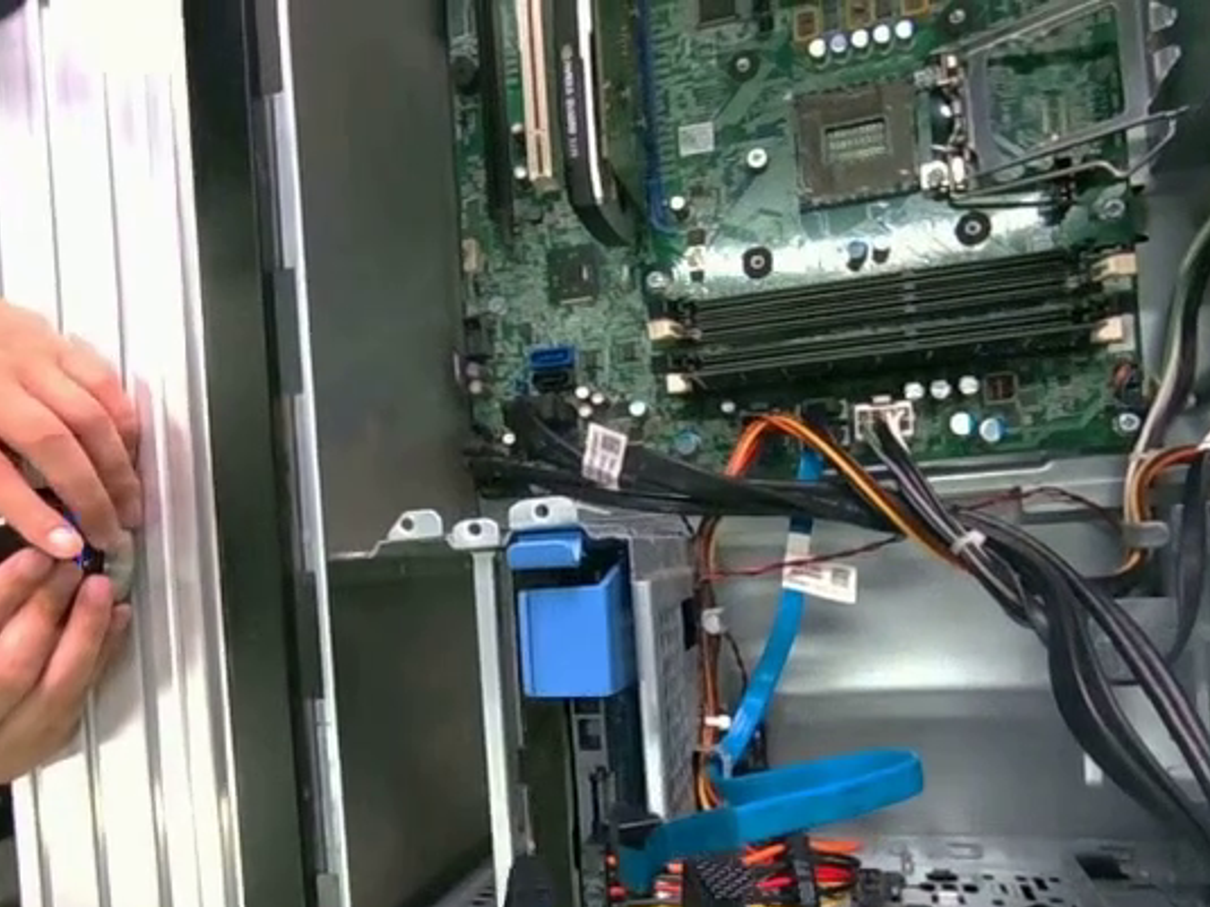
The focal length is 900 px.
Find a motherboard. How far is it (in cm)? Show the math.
Pixel: (844, 213)
Endpoints: (462, 234), (1138, 234)
Apparent size = 1138 - 462 = 676 px
Actual size ≈ 24.9 cm
Depth = focal length · actual size / apparent size = 900 · 24.9 / 676 = 33.2 cm
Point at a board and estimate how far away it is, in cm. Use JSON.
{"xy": [733, 96], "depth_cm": 34.0}
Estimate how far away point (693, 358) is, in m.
0.334
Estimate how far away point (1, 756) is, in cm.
42.4
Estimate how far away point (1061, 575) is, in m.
0.254
